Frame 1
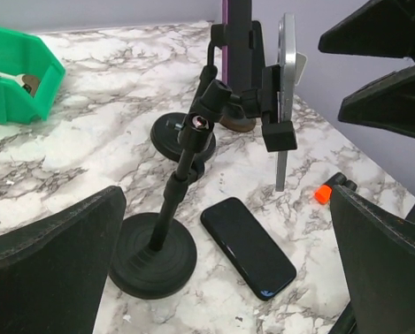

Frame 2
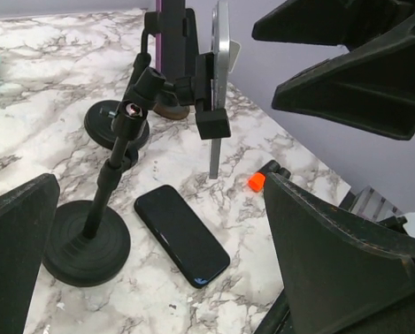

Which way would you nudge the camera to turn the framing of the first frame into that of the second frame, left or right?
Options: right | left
right
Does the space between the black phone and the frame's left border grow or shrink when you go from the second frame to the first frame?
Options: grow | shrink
grow
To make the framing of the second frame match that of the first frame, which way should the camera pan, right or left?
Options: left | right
left
